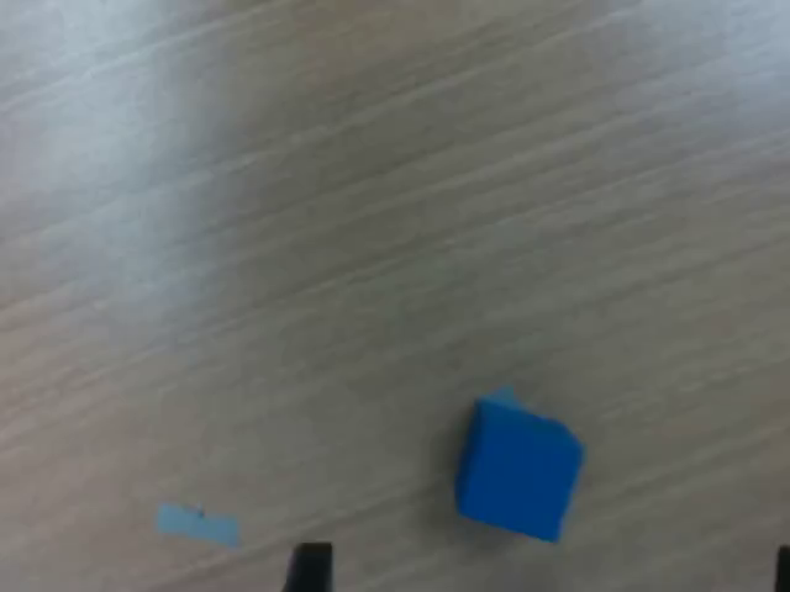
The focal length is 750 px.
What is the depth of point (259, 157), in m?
0.21
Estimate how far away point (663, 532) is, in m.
0.21
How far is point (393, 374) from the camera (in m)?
0.21
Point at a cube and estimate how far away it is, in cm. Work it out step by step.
Pixel: (522, 459)
Edges: (502, 526), (534, 415)
Size in the image = sqrt((534 - 502)^2 + (526 - 415)^2) = 116 px
True size: about 3.1 cm
Distance = focal length * true size / size in the image = 750 * 3.1 / 116 = 20.0 cm
